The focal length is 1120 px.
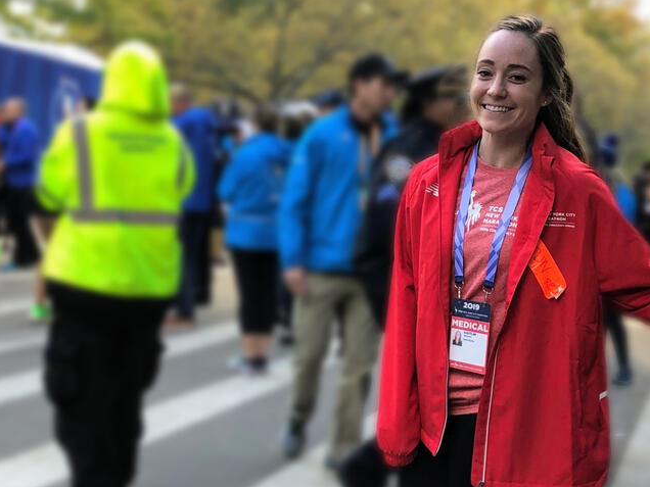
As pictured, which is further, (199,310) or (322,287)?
(199,310)

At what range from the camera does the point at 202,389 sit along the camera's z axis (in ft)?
25.5

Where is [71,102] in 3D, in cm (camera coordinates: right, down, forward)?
(-445, -247, 1967)

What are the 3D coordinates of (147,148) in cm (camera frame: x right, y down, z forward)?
(-73, -39, 463)

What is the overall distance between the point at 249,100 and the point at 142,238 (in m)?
34.9

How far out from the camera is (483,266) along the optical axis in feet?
8.32

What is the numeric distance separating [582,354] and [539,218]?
12.3 inches

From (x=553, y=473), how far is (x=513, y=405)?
0.57 feet

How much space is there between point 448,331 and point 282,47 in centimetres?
3504

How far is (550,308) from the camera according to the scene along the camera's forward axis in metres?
2.44

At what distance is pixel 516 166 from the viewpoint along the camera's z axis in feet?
8.54

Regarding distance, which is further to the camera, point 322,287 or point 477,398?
point 322,287

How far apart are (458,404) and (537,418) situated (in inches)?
7.9

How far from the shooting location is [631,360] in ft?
33.3

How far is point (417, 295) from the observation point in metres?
2.64

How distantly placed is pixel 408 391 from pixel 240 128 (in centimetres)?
1090

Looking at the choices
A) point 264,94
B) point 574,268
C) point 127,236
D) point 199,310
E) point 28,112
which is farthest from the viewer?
point 264,94

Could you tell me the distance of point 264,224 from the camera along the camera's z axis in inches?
321

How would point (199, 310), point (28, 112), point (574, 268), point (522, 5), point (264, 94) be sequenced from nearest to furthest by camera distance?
1. point (574, 268)
2. point (199, 310)
3. point (28, 112)
4. point (264, 94)
5. point (522, 5)

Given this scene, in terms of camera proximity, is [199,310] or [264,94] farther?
[264,94]

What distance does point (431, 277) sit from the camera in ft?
8.43

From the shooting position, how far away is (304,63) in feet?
124

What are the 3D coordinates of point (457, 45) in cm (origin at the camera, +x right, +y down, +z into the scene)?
(495, -742, 4200)
